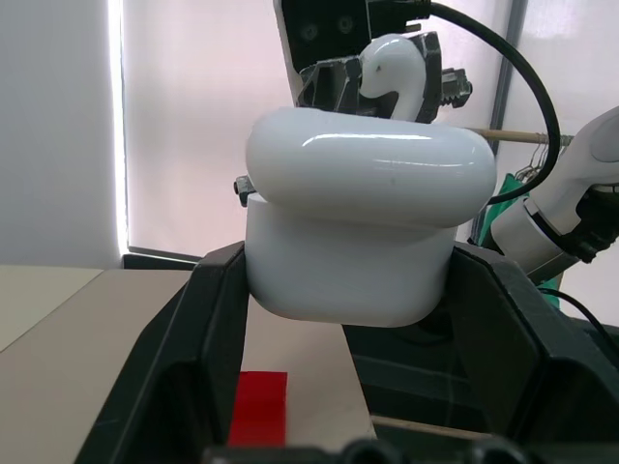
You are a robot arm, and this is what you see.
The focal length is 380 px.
[request] What's the spatial distance between point <585, 223> and the case at <350, 223>, in m? Round it. Reply in plain English.
[reply] Close to 0.28 m.
[request] Out of point <585, 223> and point <296, 312>, which is closer in? Reply in plain English.
[reply] Point <296, 312> is nearer the lens.
[request] Judging from the image, how far is point <333, 293> from point <296, 312>, in m? Round it. Reply in plain English.
[reply] ~0.01 m
[request] How far do you reckon point <560, 412> is from point <372, 233>, in m? Round it. Reply in plain English.
[reply] Straight line: 0.05 m.
[request] Quick one: depth of the case at <350, 223>, in m? Round it. Reply in plain English.
[reply] Roughly 0.08 m.
[request] Which is farther away in this picture, point <532, 199> or point <333, 293>? Reply in plain English.
[reply] Point <532, 199> is further.
